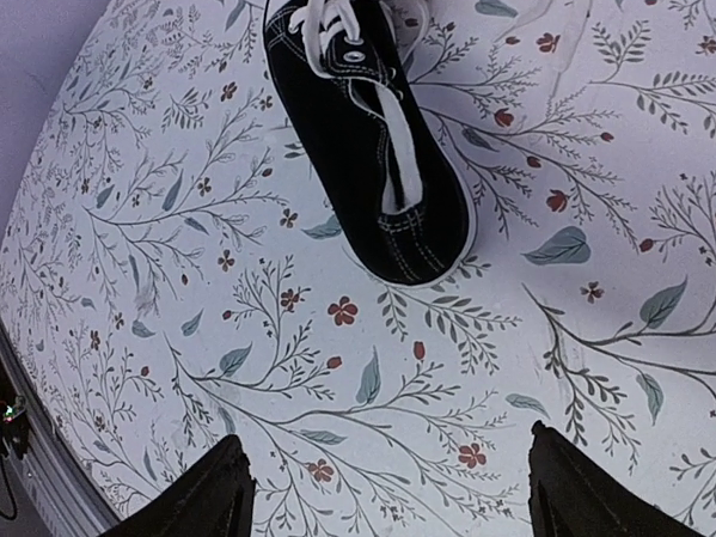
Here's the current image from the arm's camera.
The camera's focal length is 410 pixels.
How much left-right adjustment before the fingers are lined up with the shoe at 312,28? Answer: Approximately 40 mm left.
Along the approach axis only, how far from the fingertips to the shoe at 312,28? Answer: Approximately 171 mm.
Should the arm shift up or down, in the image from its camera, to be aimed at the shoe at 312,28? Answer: Go up to aim at the shoe at 312,28.
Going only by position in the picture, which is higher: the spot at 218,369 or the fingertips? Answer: The spot at 218,369 is higher in the picture.
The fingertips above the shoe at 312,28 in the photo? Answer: No.
